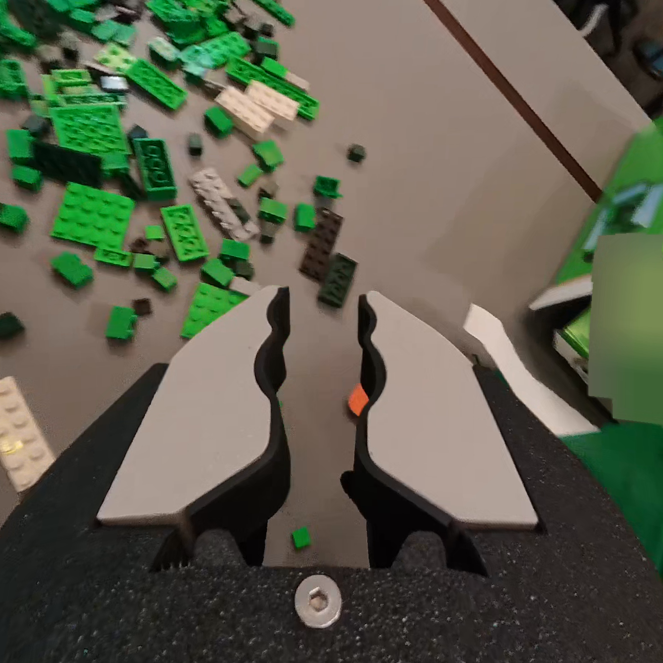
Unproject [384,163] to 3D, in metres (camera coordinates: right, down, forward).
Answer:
(0.038, -0.123, 0.294)

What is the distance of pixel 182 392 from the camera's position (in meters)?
0.09

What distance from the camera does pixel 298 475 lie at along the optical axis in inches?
8.59

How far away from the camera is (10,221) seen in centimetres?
18.7

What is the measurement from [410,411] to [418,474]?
0.01 m

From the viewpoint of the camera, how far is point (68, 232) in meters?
0.20

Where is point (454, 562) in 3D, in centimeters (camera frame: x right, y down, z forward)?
(2.0, 3.7, 6.6)

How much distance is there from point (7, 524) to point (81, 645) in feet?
0.09

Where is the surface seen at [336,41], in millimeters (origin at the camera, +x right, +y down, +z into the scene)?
(3, -223, 306)

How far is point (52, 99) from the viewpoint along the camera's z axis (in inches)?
8.20

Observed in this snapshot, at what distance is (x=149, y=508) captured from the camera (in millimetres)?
63

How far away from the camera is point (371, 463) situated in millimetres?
72

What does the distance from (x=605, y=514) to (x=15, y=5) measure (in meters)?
0.34

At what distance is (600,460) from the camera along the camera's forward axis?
225 mm

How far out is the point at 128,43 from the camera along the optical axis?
0.24m
